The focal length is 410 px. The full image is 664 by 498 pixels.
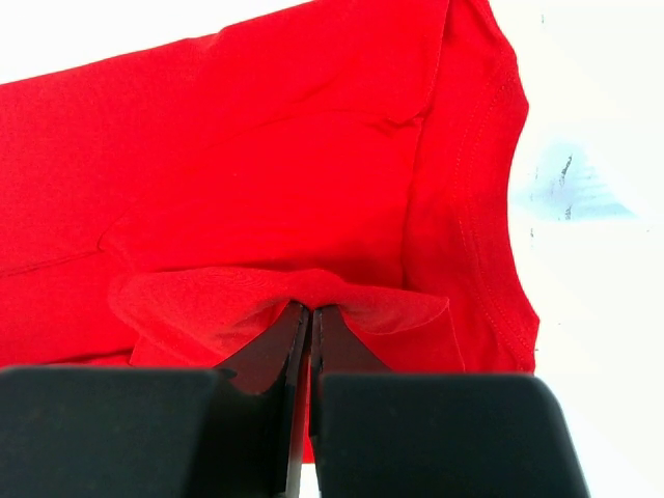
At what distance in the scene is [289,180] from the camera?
0.237 metres

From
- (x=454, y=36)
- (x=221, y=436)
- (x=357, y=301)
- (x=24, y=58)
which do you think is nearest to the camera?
(x=221, y=436)

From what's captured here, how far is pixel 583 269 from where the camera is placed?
0.239 m

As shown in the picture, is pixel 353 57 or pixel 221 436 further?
pixel 353 57

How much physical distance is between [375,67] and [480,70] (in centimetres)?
5.7

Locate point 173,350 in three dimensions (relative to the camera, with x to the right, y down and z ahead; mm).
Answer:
(-95, 57, 242)

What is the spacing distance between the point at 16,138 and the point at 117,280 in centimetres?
10.5

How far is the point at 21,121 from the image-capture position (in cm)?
24.3

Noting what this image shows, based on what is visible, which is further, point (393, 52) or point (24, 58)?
point (24, 58)

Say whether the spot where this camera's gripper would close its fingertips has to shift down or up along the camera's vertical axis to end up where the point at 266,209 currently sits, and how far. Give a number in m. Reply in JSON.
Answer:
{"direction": "up", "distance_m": 0.044}

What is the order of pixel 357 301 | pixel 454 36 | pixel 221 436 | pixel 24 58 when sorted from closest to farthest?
pixel 221 436
pixel 357 301
pixel 454 36
pixel 24 58

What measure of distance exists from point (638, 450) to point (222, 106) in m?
0.334

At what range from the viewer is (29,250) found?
0.257 meters

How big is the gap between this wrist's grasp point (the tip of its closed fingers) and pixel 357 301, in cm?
1.5

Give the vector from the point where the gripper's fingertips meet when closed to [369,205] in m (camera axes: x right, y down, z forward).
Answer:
(0.028, -0.045, 0.087)

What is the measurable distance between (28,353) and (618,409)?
1.273 ft

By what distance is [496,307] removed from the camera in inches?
9.51

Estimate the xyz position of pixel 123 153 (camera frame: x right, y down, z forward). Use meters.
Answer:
(-0.125, -0.061, 0.242)

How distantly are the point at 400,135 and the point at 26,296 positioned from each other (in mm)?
260

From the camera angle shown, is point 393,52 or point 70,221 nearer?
point 393,52

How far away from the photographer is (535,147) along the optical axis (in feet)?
0.750

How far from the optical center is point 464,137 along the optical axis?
0.736 feet

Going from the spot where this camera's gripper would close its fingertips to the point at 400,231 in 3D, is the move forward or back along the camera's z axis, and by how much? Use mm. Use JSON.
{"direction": "forward", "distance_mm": 88}

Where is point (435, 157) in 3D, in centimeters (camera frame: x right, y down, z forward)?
(5.8, -5.5, 22.7)

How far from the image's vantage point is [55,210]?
251 mm

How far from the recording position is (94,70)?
0.236 meters
